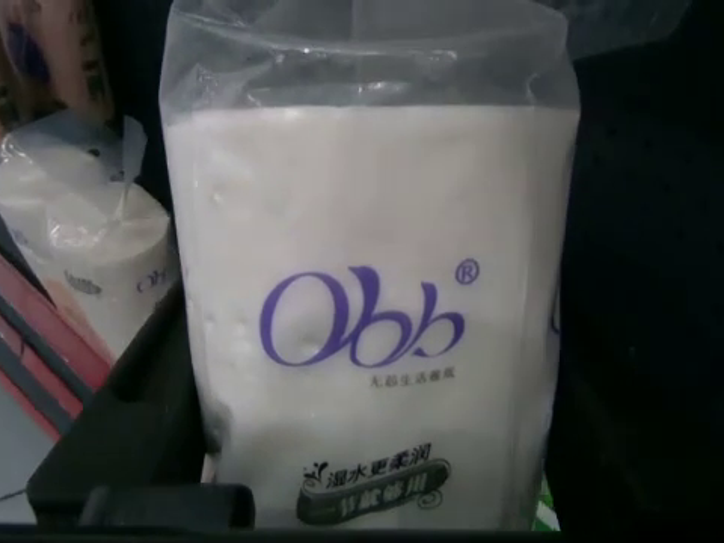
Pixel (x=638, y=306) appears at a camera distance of 0.431m.
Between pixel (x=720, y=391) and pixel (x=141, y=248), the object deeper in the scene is pixel (x=720, y=391).
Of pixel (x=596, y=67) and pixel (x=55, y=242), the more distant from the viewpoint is pixel (x=596, y=67).
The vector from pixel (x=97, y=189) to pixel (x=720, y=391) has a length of 0.498m.
